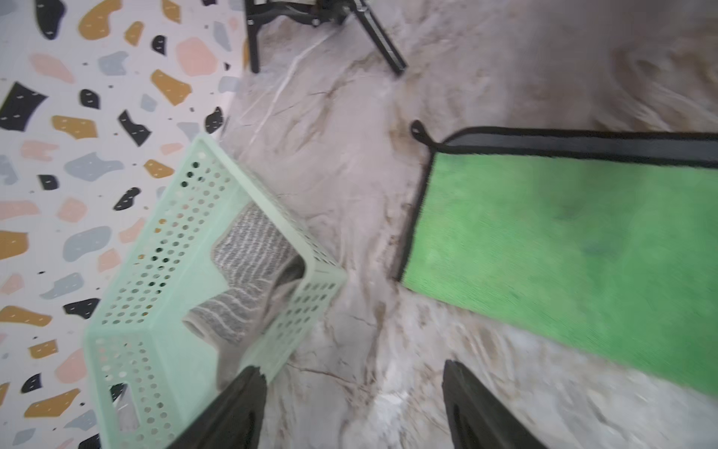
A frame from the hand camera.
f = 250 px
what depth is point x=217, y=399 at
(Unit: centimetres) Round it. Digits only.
7

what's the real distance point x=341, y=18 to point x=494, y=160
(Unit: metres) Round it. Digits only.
0.26

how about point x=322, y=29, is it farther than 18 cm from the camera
Yes.

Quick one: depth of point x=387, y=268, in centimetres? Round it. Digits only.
26

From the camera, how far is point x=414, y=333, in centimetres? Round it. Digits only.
23

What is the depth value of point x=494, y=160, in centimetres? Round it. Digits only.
23

